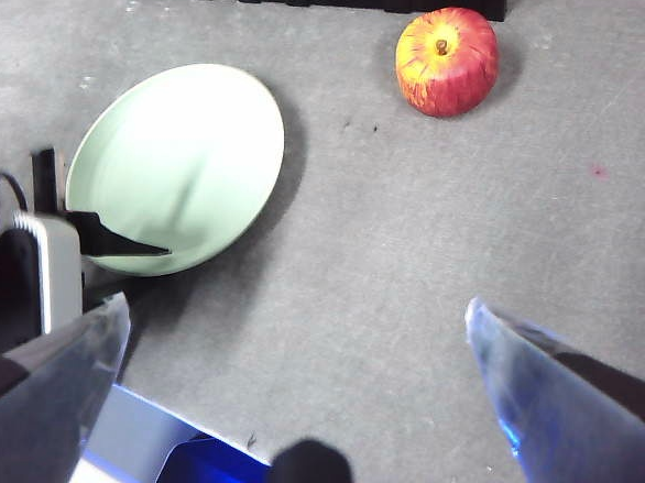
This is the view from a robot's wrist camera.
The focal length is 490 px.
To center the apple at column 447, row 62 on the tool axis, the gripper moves 0.098 meters right and 0.049 meters up.
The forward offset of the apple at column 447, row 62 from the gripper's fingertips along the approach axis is 0.232 meters.
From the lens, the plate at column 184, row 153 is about 0.444 meters away.
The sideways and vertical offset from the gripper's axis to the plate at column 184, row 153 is 0.104 meters left and 0.035 meters down.
